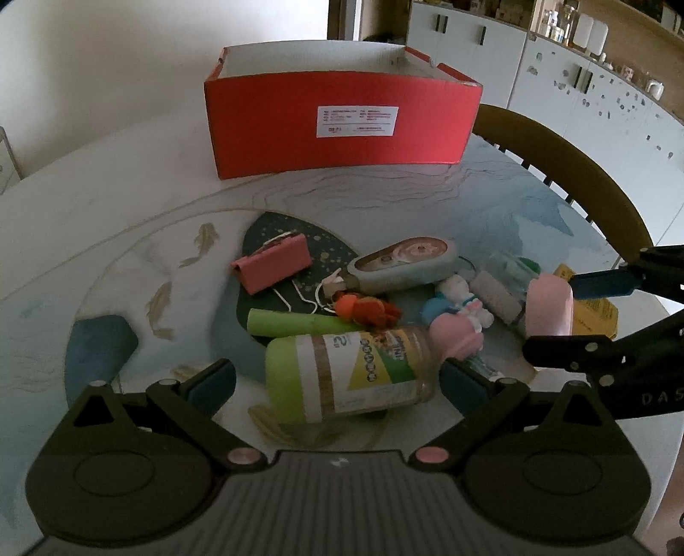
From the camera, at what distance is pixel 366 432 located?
0.159 m

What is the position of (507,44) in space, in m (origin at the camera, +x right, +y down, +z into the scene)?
(0.990, -1.398, 1.281)

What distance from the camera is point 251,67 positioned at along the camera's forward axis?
1.188 ft

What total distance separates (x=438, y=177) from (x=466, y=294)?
175 millimetres

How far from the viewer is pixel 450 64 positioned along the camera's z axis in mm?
1707

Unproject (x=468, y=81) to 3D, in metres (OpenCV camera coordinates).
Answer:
(0.140, -0.219, 0.275)

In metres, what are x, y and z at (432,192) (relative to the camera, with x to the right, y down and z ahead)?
(0.094, -0.091, 0.303)

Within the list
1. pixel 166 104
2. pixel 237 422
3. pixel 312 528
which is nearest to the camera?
pixel 312 528

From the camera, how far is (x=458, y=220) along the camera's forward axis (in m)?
0.278

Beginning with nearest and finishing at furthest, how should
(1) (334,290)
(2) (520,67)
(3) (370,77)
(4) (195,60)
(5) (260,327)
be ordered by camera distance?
(5) (260,327), (1) (334,290), (3) (370,77), (4) (195,60), (2) (520,67)

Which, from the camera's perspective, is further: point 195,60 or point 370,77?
point 195,60

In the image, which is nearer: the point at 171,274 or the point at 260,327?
the point at 260,327

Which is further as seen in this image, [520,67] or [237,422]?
[520,67]

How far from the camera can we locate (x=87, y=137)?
2.468ft

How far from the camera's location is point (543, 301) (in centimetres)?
15.3

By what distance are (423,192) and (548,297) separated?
18.1 cm

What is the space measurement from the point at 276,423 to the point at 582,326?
0.738 feet

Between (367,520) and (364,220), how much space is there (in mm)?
246

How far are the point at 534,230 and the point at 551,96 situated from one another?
1.680 metres

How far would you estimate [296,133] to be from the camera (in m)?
0.273

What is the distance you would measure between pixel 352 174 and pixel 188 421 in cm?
28.8

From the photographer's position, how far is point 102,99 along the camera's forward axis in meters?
0.699

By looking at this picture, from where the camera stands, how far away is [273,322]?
0.181 m
